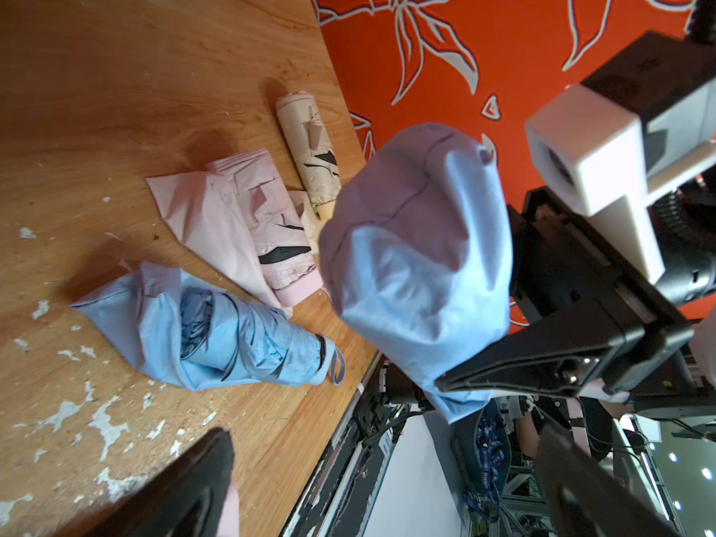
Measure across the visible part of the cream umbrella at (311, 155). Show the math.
Actual span ≈ 5.5 cm
Edge pixels: (294, 162), (332, 147)
Span in pixels = √((332 - 294)² + (162 - 147)²) = 41 px
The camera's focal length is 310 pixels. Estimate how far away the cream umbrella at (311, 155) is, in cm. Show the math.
Distance = focal length · actual span / span in pixels = 310 · 5.5 / 41 = 41.6 cm
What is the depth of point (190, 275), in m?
0.257
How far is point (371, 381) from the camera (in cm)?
50.1
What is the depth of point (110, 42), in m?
0.252
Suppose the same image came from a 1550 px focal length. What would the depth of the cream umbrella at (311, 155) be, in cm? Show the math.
Distance = focal length · actual span / span in pixels = 1550 · 5.5 / 41 = 207.9 cm
